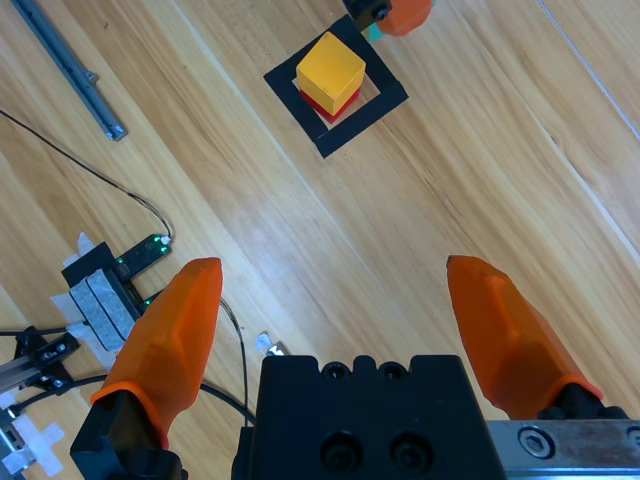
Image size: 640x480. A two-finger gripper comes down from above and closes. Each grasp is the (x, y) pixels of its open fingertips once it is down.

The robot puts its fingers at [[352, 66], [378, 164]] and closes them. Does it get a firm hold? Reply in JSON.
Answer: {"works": false, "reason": "finger_hits_object"}

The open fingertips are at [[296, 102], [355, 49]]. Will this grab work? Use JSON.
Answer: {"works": true}

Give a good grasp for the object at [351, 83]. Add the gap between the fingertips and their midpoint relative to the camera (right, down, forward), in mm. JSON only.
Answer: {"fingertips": [[301, 113], [358, 46]], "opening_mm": 75, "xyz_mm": [9, -145, 335]}

